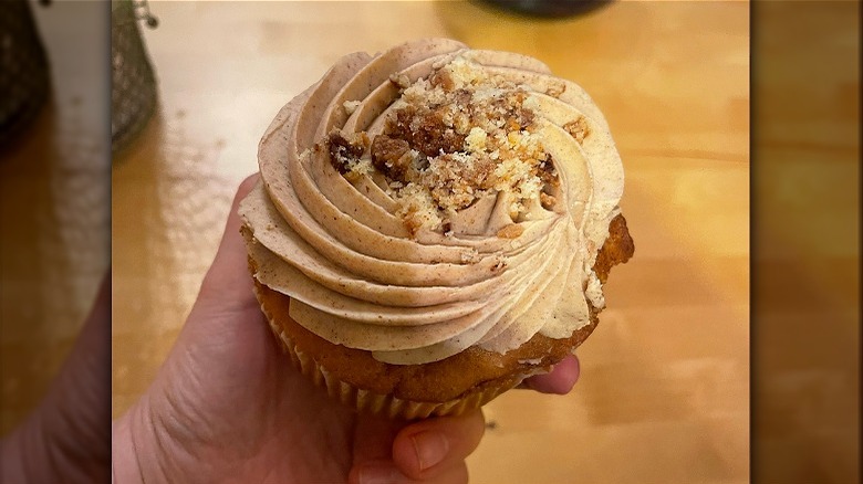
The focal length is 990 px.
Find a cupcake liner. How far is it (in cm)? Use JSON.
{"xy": [375, 398], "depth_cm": 20.0}
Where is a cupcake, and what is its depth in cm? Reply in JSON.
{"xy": [435, 224], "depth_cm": 18.4}
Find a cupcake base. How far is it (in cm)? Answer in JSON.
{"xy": [425, 378], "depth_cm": 18.9}
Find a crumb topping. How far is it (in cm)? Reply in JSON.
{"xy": [455, 146], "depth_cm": 19.1}
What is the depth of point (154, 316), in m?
0.23
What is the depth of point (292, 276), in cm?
18.6
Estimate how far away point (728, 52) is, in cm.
24.9
